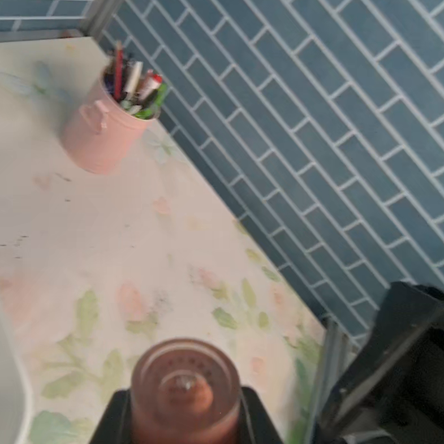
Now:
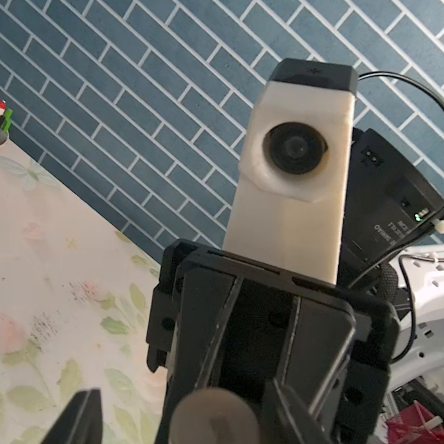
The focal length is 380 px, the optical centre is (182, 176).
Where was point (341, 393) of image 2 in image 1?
moved
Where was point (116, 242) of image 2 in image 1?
[234, 231]
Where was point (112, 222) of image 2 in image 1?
[232, 210]
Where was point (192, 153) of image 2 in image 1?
[333, 156]
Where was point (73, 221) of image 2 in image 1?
[197, 201]
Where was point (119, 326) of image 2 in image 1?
[228, 319]
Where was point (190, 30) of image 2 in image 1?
[364, 21]
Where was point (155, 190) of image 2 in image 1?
[282, 186]
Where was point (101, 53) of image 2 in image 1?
[255, 35]
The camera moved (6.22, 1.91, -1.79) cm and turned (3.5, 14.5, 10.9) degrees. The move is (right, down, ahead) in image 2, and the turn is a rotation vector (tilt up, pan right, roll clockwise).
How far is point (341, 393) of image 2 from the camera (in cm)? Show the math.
Same point in image 1: it moved, so can't triangulate
Depth by eye ≈ 13.9 cm
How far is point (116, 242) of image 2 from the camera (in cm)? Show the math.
Same point in image 1: (234, 231)
Lens distortion: small, but non-square pixels can throw off triangulation
Depth by eye ≈ 70.9 cm
